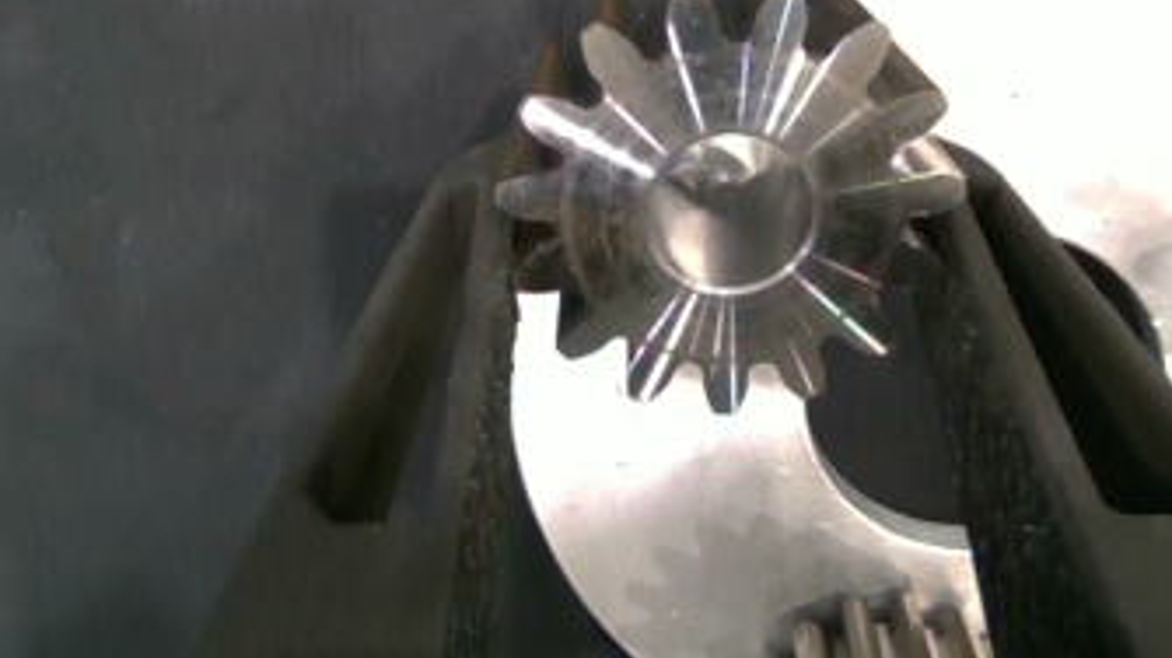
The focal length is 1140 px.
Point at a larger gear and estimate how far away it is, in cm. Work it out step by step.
Location: (718, 236)
Endpoints: (571, 276), (934, 95)
Size in pixels = sqrt((934 - 571)^2 + (276 - 95)^2) = 406 px
Actual size ≈ 3.7 cm
Depth = focal length * actual size / size in pixels = 1140 * 3.7 / 406 = 10.4 cm
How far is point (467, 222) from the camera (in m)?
0.10
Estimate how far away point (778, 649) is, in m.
0.18
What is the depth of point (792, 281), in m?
0.10
